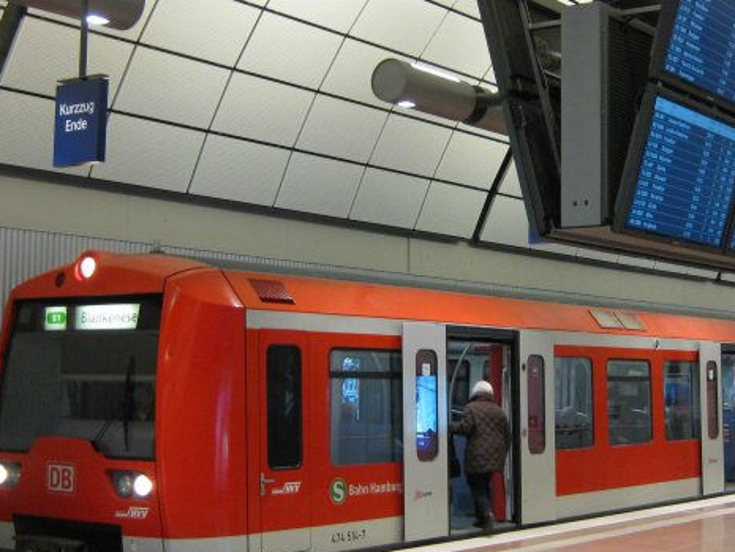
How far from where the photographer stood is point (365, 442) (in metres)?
11.3

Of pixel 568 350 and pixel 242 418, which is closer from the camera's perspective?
pixel 242 418

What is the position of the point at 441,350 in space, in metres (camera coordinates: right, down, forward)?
(0.73, 0.73, 12.25)

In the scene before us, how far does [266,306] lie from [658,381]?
7343 mm

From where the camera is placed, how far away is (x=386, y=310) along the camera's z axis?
11687mm

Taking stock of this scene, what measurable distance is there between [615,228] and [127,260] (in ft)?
15.8

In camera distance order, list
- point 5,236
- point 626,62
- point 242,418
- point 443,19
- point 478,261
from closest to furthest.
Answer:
point 626,62 < point 242,418 < point 5,236 < point 443,19 < point 478,261

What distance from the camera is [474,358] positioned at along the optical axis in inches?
543

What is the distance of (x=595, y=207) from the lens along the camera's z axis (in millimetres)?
6963

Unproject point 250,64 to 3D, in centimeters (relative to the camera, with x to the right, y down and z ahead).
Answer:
(-151, -276, 1644)

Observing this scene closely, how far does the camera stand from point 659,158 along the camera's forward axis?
740 cm

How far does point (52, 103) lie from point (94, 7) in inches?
200

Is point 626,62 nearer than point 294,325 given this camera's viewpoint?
Yes

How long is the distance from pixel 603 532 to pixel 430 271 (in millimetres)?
8240

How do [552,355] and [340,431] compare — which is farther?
[552,355]

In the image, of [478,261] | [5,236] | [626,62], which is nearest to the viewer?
[626,62]

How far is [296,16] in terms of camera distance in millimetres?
16408

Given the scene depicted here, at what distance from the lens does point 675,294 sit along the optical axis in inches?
1043

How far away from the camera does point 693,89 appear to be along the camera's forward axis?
24.9ft

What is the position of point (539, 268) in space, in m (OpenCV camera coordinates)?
(3.17, -0.15, 22.79)

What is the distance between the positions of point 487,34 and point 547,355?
692 cm

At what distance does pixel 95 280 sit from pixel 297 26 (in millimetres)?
6947

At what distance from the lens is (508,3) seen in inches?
299
